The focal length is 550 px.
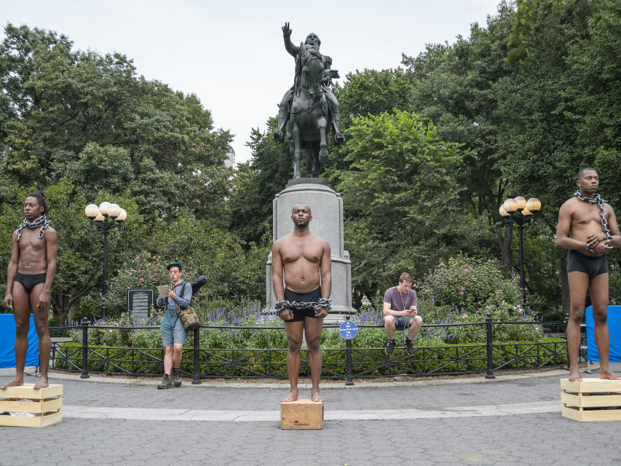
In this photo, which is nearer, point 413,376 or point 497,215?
point 413,376

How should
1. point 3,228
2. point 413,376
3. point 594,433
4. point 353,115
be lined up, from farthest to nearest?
1. point 353,115
2. point 3,228
3. point 413,376
4. point 594,433

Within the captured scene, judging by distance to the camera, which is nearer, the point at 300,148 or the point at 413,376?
the point at 413,376

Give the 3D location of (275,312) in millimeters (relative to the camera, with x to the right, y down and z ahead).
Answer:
(-789, 1801, 12333)

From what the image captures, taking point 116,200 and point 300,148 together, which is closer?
point 300,148

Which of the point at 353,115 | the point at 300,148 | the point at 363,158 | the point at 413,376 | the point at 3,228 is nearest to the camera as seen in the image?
the point at 413,376

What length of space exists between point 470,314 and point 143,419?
1006 cm

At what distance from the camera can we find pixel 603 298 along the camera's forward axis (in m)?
6.39

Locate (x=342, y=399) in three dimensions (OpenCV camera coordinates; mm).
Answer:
(481, 2497, 8185)

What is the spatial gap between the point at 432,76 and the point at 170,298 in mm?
25655

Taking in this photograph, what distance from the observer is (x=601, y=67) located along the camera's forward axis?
68.5ft

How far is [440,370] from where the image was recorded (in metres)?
10.4

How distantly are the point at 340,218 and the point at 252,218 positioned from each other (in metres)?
23.8

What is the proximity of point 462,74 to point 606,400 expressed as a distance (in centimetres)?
2797

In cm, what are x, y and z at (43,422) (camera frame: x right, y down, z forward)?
(-294, 209, 602)

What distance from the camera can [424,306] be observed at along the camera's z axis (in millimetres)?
13873

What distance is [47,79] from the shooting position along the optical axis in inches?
1181

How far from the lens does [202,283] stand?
10130 mm

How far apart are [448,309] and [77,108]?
25.9 meters

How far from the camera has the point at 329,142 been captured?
1528 centimetres

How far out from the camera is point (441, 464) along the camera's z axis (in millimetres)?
4388

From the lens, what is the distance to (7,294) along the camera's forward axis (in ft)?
20.8

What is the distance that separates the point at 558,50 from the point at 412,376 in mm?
20504
